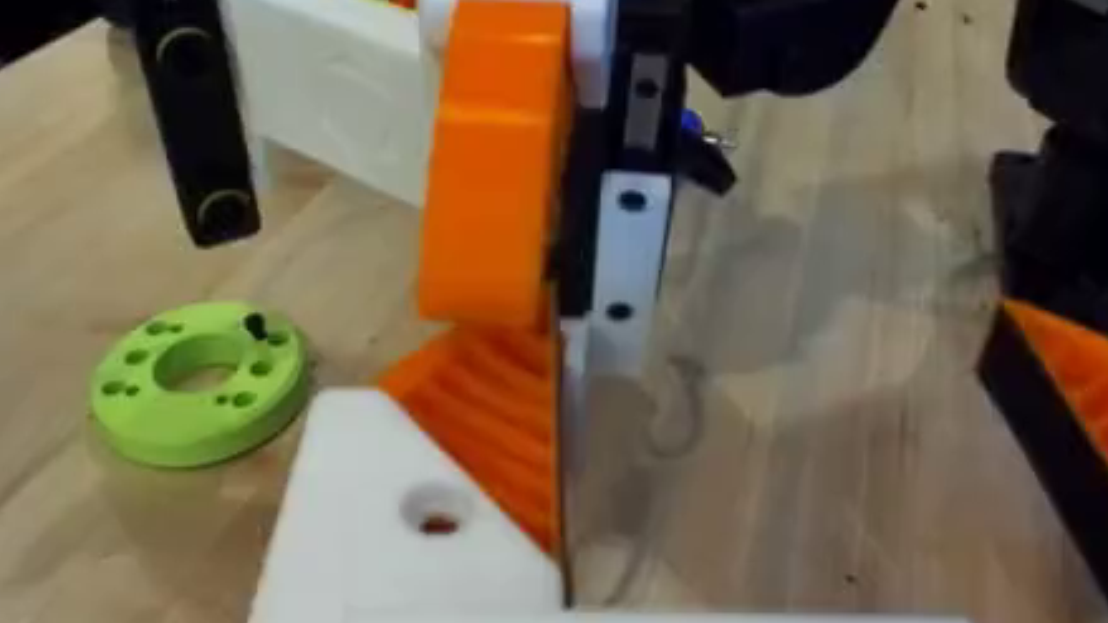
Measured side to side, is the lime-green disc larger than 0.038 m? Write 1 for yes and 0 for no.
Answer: 1
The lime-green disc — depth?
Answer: Around 0.370 m.
